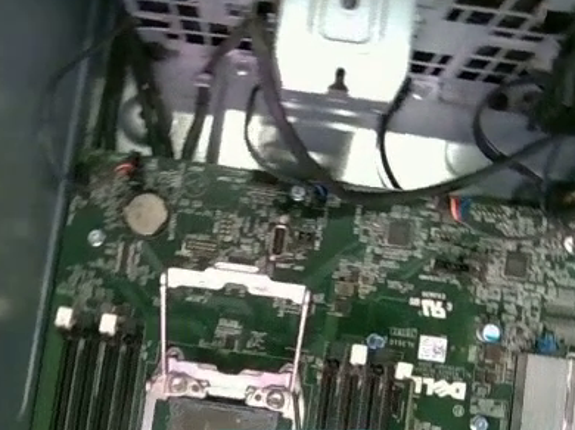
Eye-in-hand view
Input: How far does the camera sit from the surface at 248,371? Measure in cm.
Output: about 26 cm
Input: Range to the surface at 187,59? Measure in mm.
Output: about 320 mm
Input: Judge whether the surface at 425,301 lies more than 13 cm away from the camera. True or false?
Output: true
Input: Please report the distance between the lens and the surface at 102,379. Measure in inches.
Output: about 10 in
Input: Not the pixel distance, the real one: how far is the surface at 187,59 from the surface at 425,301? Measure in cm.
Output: about 18 cm
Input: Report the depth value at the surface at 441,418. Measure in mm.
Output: about 273 mm
